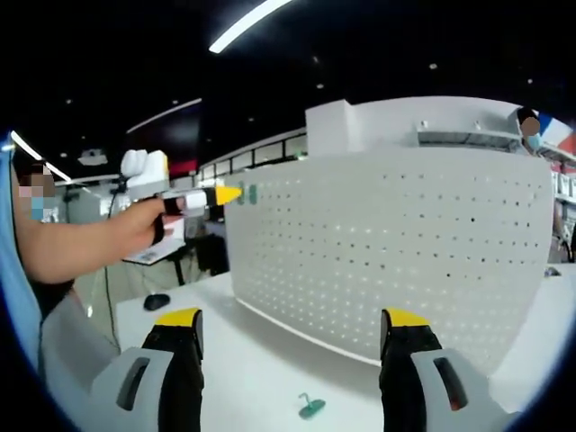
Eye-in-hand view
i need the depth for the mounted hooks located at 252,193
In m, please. 0.43 m.
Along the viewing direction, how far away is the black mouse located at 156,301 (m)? 0.44 m.
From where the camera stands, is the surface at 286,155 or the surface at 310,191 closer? The surface at 310,191.
